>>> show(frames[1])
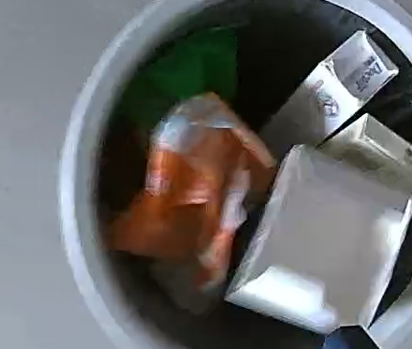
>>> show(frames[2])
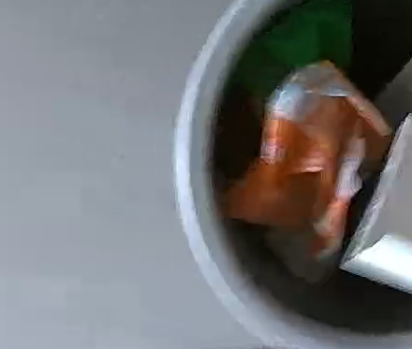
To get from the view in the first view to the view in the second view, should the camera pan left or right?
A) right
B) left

B

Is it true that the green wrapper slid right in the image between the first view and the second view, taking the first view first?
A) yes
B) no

A

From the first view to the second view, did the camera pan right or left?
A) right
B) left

B

